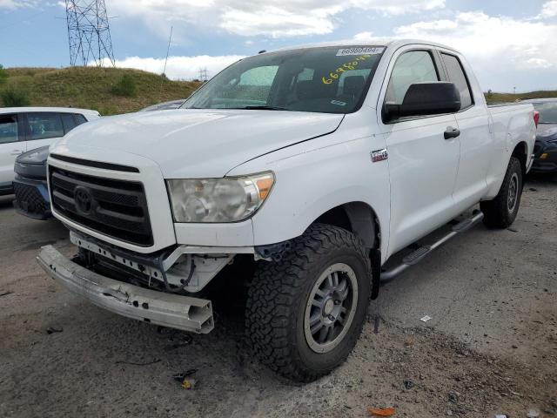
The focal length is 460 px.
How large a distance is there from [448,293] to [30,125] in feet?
24.3

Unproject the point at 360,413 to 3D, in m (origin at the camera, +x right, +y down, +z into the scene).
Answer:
(0.42, 1.05, 2.37)

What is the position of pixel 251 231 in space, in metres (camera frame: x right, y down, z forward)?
(-0.12, 0.10, 2.11)

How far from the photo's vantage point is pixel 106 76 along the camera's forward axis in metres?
52.2

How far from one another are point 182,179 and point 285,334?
2.98ft

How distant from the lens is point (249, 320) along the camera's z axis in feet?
7.73

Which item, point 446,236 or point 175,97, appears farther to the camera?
point 175,97

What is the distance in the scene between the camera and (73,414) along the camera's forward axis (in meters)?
2.39

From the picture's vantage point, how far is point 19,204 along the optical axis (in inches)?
217

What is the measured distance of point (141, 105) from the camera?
45750mm

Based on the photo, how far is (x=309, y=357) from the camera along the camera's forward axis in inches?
96.9

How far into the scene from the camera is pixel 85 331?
3230mm

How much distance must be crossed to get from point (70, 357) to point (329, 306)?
5.54ft

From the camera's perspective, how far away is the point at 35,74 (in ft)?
176

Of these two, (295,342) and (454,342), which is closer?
(295,342)

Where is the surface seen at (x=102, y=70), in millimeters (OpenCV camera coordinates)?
(-20670, -16179, 53938)

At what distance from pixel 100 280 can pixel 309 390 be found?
1.31 meters

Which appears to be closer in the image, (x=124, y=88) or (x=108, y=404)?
(x=108, y=404)

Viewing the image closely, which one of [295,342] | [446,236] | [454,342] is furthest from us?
[446,236]

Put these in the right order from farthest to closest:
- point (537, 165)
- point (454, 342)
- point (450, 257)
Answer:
1. point (537, 165)
2. point (450, 257)
3. point (454, 342)

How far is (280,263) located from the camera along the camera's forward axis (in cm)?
232

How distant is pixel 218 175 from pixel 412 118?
5.68 ft

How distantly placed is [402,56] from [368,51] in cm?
28
